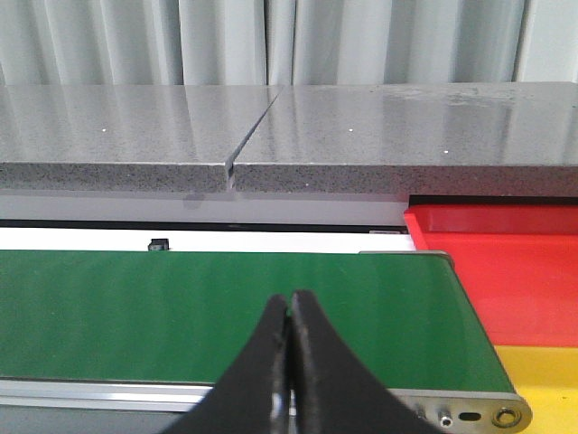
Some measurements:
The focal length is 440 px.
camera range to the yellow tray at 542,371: 330 millimetres
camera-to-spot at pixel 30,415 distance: 273 millimetres
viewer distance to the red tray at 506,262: 495 millimetres
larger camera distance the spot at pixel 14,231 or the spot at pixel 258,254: The spot at pixel 14,231
